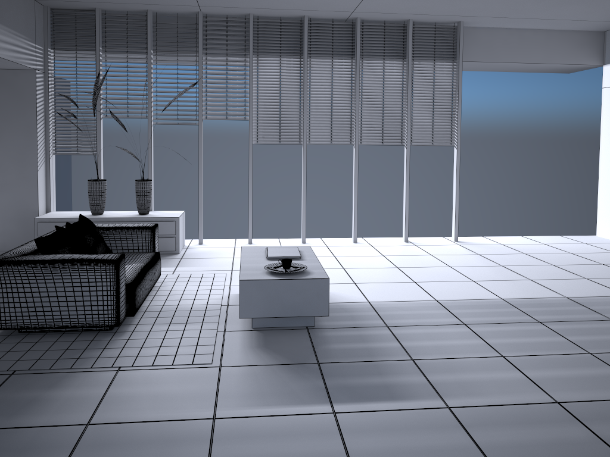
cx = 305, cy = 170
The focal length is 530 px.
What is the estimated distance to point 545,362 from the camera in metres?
3.32

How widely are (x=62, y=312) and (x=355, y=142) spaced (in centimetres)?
445

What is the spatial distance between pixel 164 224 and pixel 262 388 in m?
3.74

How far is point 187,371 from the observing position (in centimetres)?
314

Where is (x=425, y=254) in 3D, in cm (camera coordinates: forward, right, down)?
(650, 149, 104)

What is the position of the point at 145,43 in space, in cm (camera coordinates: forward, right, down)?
(689, -210, -167)

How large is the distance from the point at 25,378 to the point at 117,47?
15.8 feet

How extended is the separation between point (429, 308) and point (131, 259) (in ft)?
8.67

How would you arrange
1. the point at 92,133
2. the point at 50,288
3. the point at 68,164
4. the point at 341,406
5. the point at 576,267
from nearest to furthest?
the point at 341,406
the point at 50,288
the point at 576,267
the point at 92,133
the point at 68,164

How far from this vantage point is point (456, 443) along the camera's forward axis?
7.90 feet

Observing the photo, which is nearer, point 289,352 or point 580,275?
point 289,352

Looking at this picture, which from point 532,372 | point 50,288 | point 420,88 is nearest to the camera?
point 532,372

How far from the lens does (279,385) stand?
2.97 m

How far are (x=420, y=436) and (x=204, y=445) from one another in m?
1.00

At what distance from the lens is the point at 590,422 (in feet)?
8.53

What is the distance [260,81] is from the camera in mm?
7098

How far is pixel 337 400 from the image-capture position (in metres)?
2.80

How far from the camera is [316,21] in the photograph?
280 inches

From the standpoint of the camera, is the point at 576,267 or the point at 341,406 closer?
the point at 341,406

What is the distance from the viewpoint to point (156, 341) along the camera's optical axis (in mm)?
3580

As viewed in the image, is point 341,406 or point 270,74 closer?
point 341,406

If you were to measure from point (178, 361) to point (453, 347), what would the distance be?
181cm

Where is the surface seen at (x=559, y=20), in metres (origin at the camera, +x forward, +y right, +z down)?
(7.11, 3.44, -2.03)
